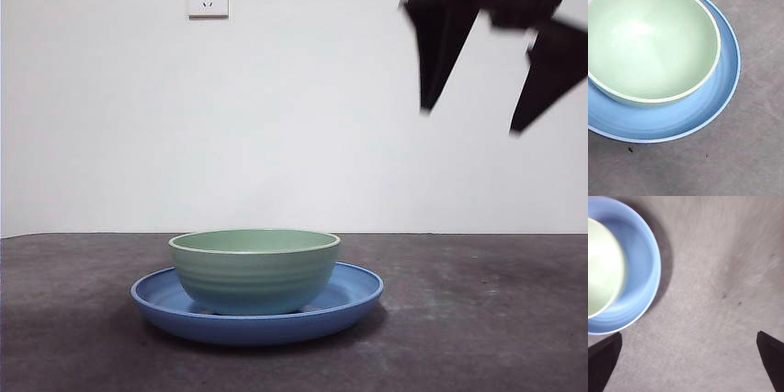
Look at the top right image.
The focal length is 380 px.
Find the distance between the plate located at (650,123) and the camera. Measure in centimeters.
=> approximately 36.9 cm
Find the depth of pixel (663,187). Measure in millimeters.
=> approximately 354 mm
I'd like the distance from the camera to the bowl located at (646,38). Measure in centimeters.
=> approximately 41.7 cm
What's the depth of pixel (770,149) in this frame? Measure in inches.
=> approximately 15.2 in
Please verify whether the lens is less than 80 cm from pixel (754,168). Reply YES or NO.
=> YES
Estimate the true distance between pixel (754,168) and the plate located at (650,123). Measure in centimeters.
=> approximately 11.2 cm
